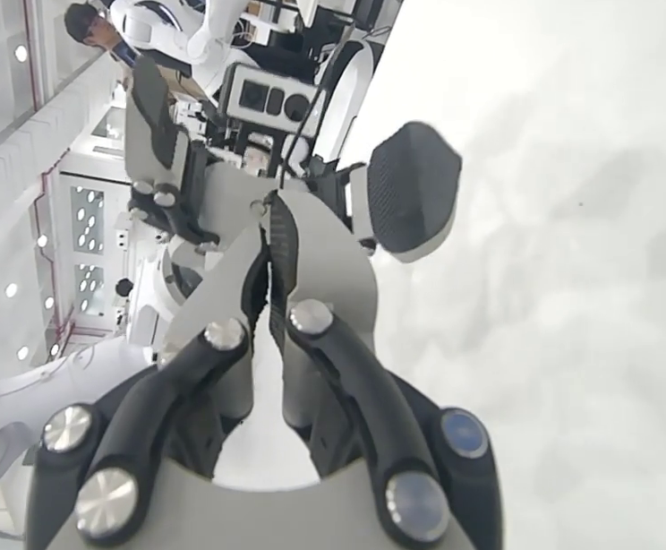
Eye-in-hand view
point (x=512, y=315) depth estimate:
250 mm
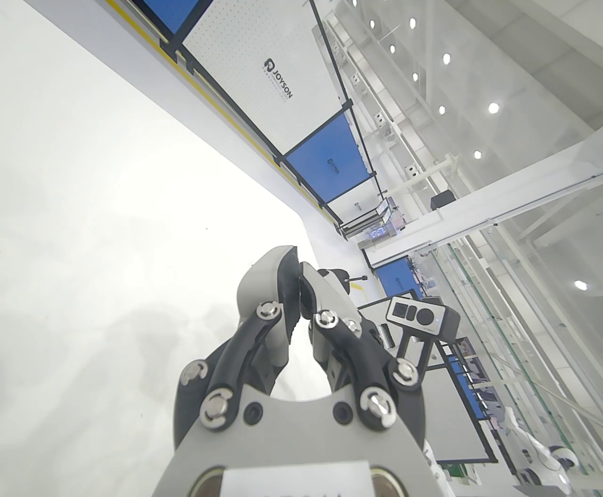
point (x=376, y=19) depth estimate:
3900 mm
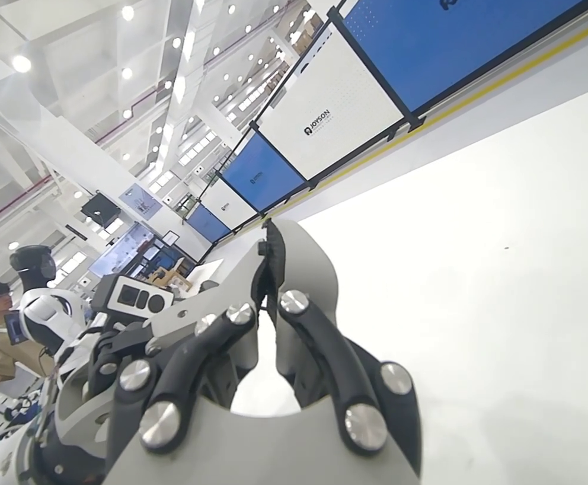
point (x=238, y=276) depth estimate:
117 mm
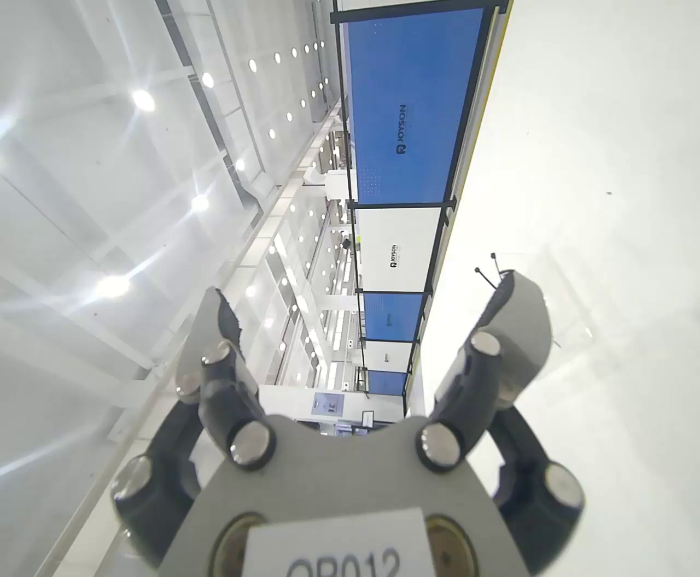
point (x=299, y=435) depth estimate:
59 mm
